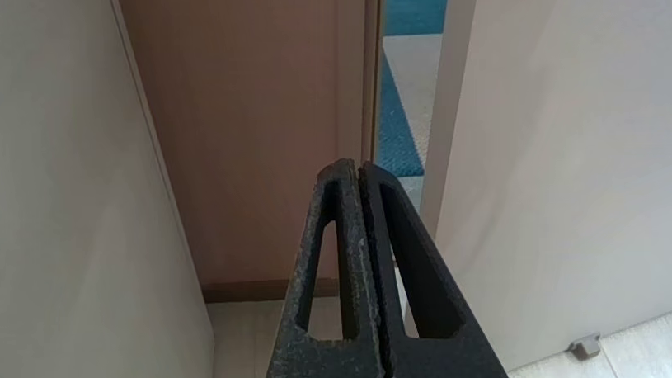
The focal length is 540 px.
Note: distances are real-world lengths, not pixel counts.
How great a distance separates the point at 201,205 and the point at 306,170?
0.614ft

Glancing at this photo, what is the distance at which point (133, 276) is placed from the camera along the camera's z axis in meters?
0.54

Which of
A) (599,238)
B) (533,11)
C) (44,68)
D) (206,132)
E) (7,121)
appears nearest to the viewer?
(7,121)

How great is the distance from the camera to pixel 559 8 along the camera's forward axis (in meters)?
0.45

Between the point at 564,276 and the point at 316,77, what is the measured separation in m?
0.44

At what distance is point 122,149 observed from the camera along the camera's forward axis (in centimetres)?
55.2

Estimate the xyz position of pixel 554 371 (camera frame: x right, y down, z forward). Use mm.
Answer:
(354, 297, 876)

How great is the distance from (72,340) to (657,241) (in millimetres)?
727

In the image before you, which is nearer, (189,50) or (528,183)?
(528,183)

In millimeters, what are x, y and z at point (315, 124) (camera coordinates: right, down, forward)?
(-33, -100, 827)

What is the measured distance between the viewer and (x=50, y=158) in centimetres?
38.7

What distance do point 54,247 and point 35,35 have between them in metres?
0.15

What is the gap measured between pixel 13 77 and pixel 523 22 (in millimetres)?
386

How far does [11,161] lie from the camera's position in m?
0.33

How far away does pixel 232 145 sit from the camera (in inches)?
32.61

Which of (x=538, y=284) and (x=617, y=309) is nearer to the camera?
(x=538, y=284)

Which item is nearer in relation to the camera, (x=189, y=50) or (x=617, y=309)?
(x=189, y=50)

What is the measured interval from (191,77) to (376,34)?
0.872 ft

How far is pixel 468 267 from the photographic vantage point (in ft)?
2.09

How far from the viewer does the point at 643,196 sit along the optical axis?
0.66 metres

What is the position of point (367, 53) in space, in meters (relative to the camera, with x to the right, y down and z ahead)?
(0.040, -0.177, 0.703)

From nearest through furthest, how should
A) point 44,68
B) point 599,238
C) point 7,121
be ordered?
point 7,121 < point 44,68 < point 599,238

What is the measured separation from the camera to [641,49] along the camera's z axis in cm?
50.2
